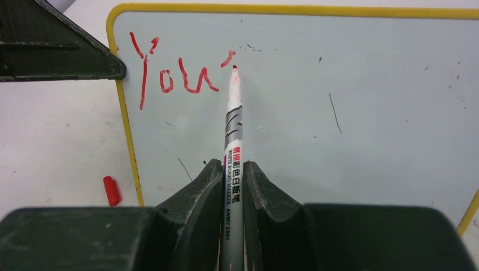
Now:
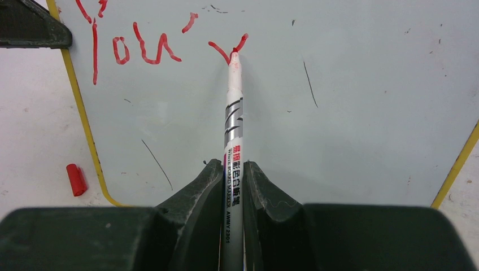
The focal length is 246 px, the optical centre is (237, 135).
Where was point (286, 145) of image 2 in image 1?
[311, 167]
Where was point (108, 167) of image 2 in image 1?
[146, 182]
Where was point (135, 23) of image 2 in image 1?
[180, 58]
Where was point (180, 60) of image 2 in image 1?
[217, 90]
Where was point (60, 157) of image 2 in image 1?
[98, 169]
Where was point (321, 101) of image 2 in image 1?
[345, 128]
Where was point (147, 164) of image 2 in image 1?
[181, 180]
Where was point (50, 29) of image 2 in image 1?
[110, 64]
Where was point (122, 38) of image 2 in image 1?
[168, 71]
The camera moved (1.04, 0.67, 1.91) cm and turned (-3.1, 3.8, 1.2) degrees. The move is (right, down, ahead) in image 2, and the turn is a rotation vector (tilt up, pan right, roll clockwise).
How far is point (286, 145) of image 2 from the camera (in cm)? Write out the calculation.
Match in image 1: (311, 167)
Lens distortion: small
Without the rotation = (311, 167) rotated by (3.1, -3.8, -1.2) degrees = (294, 152)
Disparity in x = 294 - 286 = 8 px, too small to triangulate
Depth by eye ~ 18.8 cm
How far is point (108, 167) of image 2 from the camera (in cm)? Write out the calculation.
Match in image 1: (146, 182)
Lens distortion: small
Without the rotation = (146, 182) rotated by (3.1, -3.8, -1.2) degrees = (129, 172)
Disparity in x = 129 - 108 = 21 px
Pixels from centre = 129 - 237 = -108 px
Depth = (focal length * move right - pixels from centre * move ahead) / disparity = (246 * 1.04 - (-108) * 1.91) / 21 = (255.84 - (-206.28)) / 21 = 462.12 / 21 = 22.0 cm
